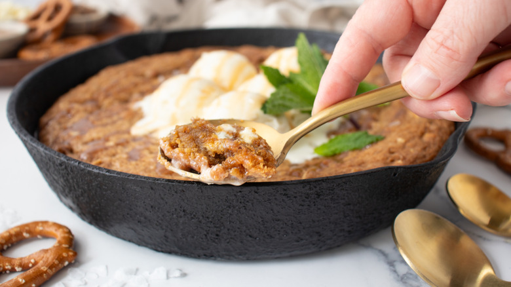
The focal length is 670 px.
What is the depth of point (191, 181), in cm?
28.4
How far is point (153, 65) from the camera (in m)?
0.46
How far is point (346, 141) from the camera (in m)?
0.35
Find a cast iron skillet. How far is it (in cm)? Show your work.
Location: (200, 202)
Opposite edges: (10, 124), (413, 206)
Apparent size = √((413 - 10)² + (206 - 124)²) = 411 px
True size ≈ 18.6 cm
Depth = focal length · true size / apparent size = 670 · 18.6 / 411 = 30.3 cm
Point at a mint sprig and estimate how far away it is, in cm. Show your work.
Location: (300, 81)
Opposite edges: (262, 106), (327, 61)
Apparent size = √((327 - 262)² + (106 - 61)²) = 79 px
True size ≈ 4.4 cm
Depth = focal length · true size / apparent size = 670 · 4.4 / 79 = 37.3 cm
